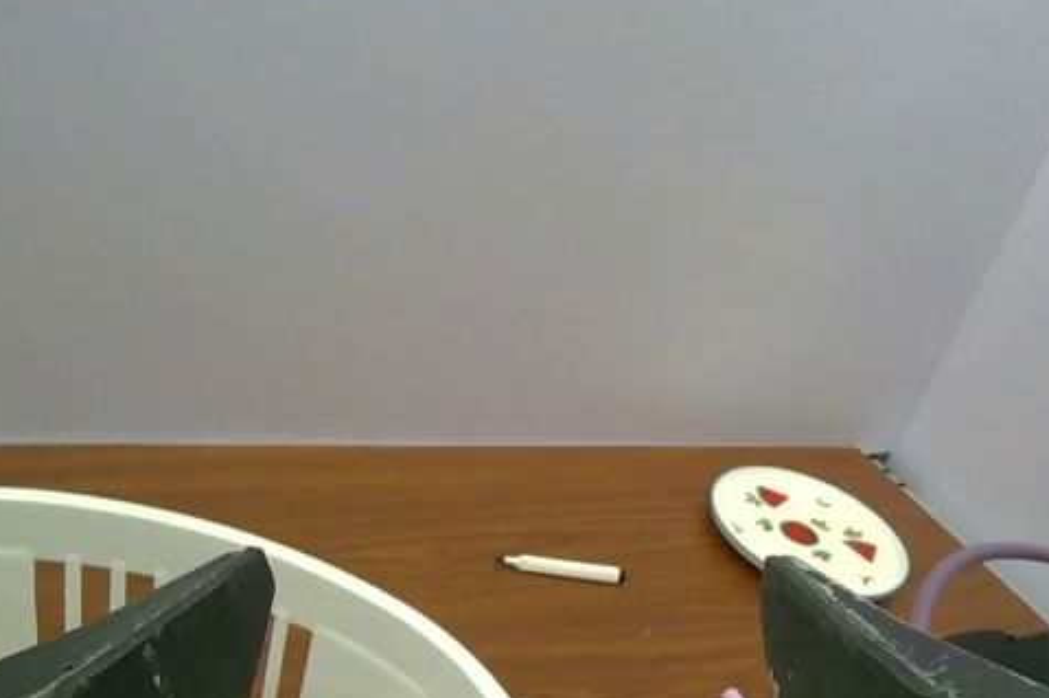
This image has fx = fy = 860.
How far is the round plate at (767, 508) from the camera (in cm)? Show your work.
Physical size ≈ 20.2 cm
Edge pixels: (713, 500), (906, 556)
Size in pixels = √((906 - 713)² + (556 - 500)²) = 201 px
Distance = focal length · physical size / size in pixels = 860 · 20.2 / 201 = 86.4 cm
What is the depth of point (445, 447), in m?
0.844
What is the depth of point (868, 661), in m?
0.099
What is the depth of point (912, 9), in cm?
76.7
